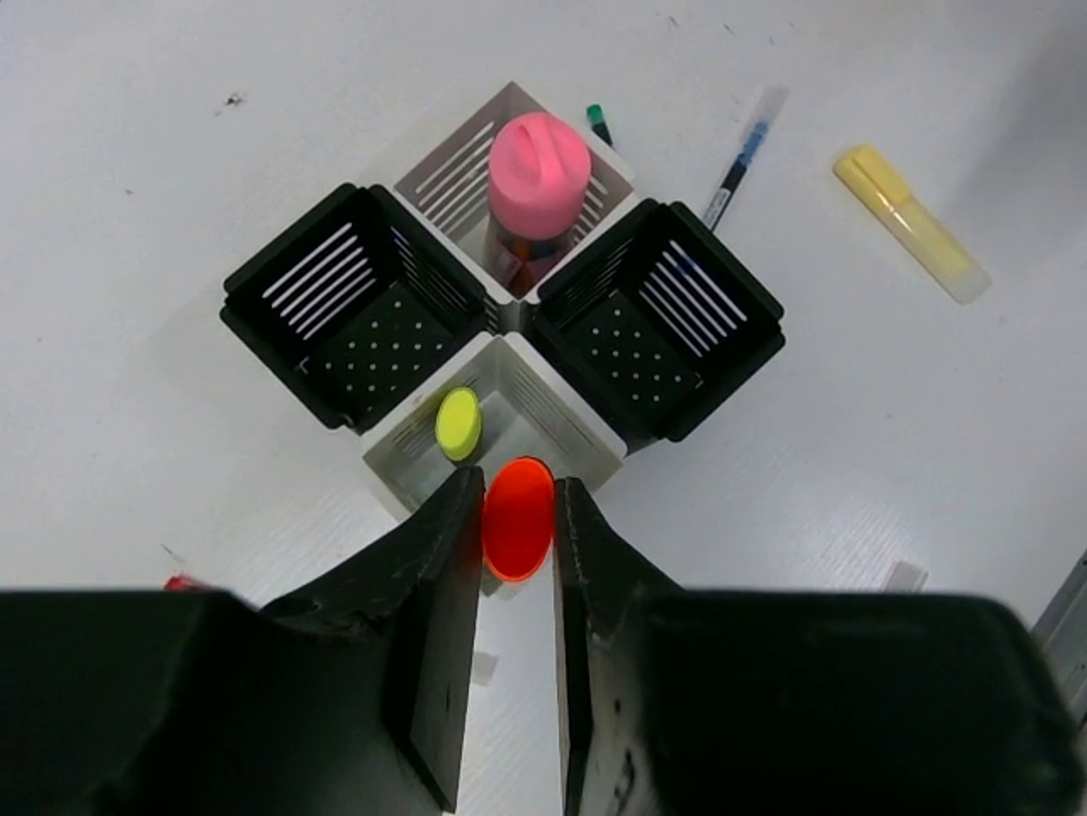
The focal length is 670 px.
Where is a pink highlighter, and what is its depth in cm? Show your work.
Location: (540, 170)
Edge pixels: (490, 202), (582, 207)
Size in pixels = √((582 - 490)² + (207 - 202)²) = 92 px
Actual size ≈ 3.8 cm
Depth = focal length · actual size / size in pixels = 670 · 3.8 / 92 = 27.7 cm
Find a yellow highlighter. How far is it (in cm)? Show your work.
Location: (457, 422)
Edge pixels: (435, 425), (481, 425)
Size in pixels = 481 - 435 = 46 px
Actual size ≈ 1.8 cm
Depth = focal length · actual size / size in pixels = 670 · 1.8 / 46 = 26.2 cm
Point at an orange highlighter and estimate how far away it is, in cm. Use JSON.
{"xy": [518, 519], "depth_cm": 13.6}
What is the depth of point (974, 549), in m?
0.382
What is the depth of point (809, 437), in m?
0.386
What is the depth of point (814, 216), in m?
0.412
